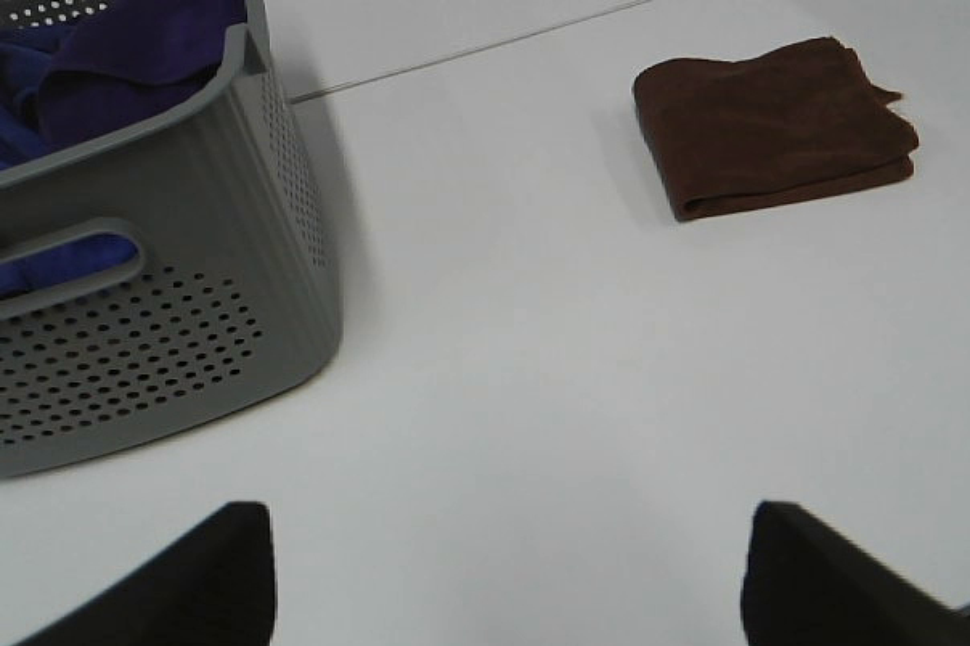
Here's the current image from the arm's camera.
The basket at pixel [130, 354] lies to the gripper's left.
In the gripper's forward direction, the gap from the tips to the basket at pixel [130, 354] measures 27.8 centimetres.
